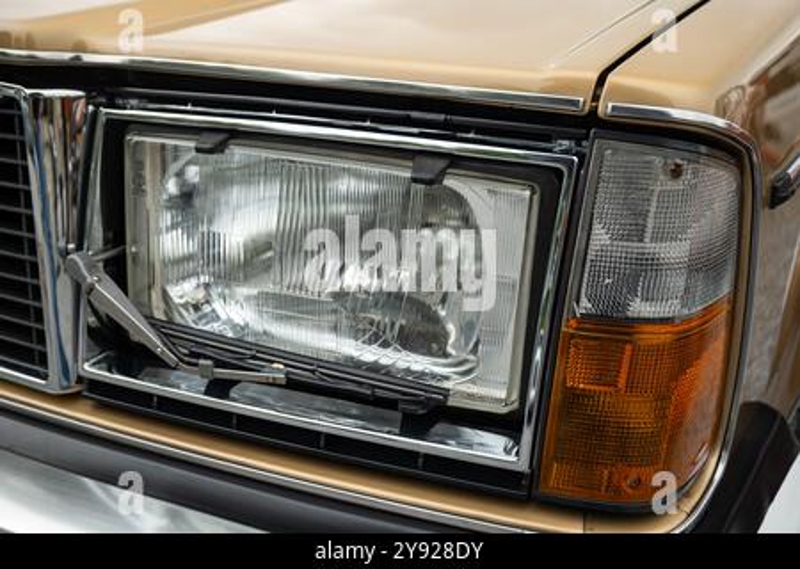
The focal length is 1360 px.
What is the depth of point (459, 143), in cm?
88.3
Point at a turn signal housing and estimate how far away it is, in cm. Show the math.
Pixel: (642, 326)
Edge pixels: (610, 504), (678, 148)
Size in the image = sqrt((678 - 610)^2 + (504 - 148)^2) = 362 px
Actual size ≈ 23.3 cm
Distance from the camera = focal length * actual size / size in the image = 1360 * 23.3 / 362 = 87.5 cm
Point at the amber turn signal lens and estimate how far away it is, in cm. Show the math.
Pixel: (633, 406)
Edge pixels: (552, 495), (729, 301)
Size in the image = sqrt((729 - 552)^2 + (495 - 301)^2) = 263 px
Actual size ≈ 17.2 cm
Distance from the camera = focal length * actual size / size in the image = 1360 * 17.2 / 263 = 88.9 cm
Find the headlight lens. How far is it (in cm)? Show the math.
Pixel: (336, 258)
Edge pixels: (127, 205), (525, 304)
Size in the image = sqrt((525 - 127)^2 + (304 - 205)^2) = 410 px
Actual size ≈ 29.0 cm
Distance from the camera = focal length * actual size / size in the image = 1360 * 29.0 / 410 = 96.2 cm
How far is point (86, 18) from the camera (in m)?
1.008
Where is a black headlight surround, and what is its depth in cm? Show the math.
Pixel: (308, 441)
Edge pixels: (105, 264), (532, 360)
Size in the image = sqrt((532 - 105)^2 + (360 - 264)^2) = 438 px
Actual size ≈ 29.9 cm
Distance from the camera = focal length * actual size / size in the image = 1360 * 29.9 / 438 = 92.8 cm
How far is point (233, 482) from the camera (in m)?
0.956
